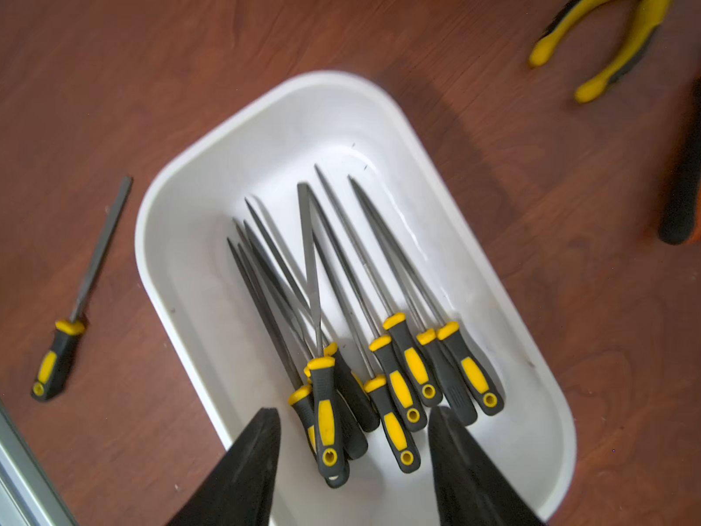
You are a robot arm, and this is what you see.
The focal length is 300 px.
Operator question: how far should I jog the arm left/right and up/down to center on the handle at (698, 187)?
Answer: right: 20 centimeters, up: 5 centimeters
How far away is the white storage box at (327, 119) from the hand's fingertips?
Answer: 16 centimeters
Is the gripper going to be short of the handle at (698, 187) even after moving 19 centimeters in the direction it points?
Answer: no
